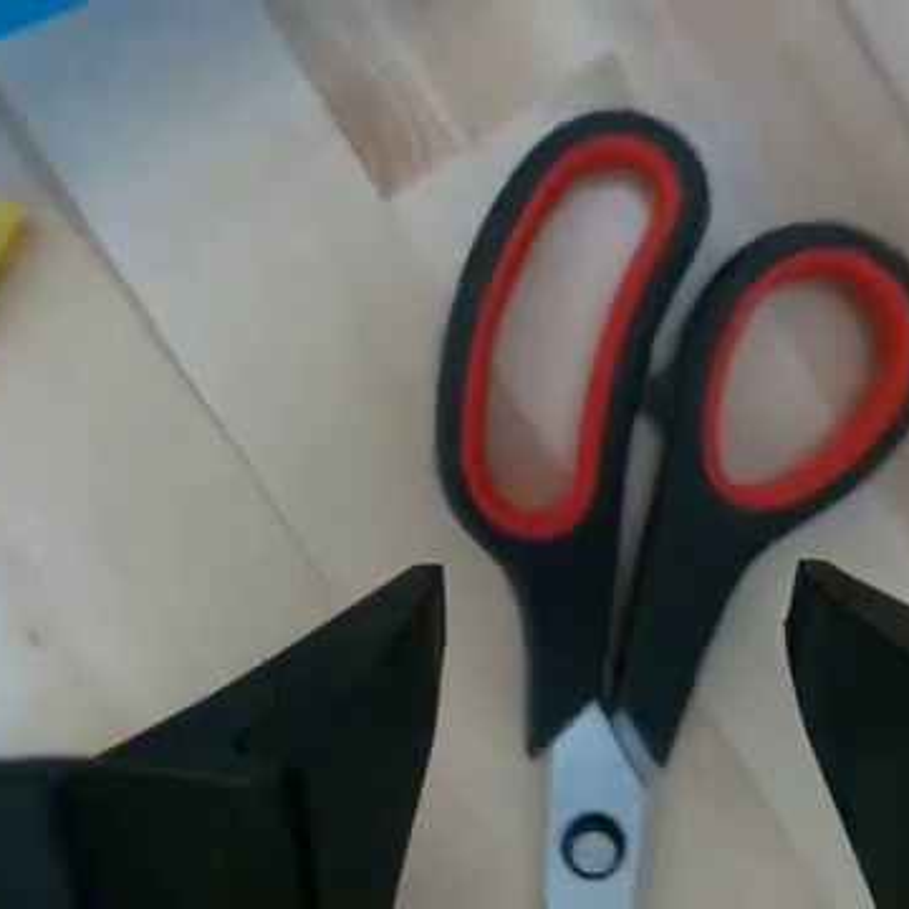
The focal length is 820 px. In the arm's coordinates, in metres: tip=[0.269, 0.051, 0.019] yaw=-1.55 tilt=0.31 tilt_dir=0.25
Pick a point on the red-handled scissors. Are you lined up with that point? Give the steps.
Red-handled scissors: at (609, 693)
Where the gripper would land: (620, 568)
Error right in the image ≈ -0.001 m
Error up in the image ≈ -0.021 m
Image right, in the arm's axes = (cos(yaw), sin(yaw)) = (cos(-1.55), sin(-1.55)) = (0.021, -1.000)
Image up, in the arm's axes = (-sin(yaw), cos(yaw)) = (1.000, 0.021)
Move = error right · image right + error up · image up = -0.001 · (0.021, -1.000) + (-0.021) · (1.000, 0.021) = (-0.021, 0.001) m
Goal = tip + move = (0.269, 0.051) + (-0.021, 0.001) = (0.248, 0.052) m
Distance to move = √((-0.021)² + 0.001²) = 0.021 m
Lined up (within 0.02 m)? 0.021 ≥ 0.02, so no
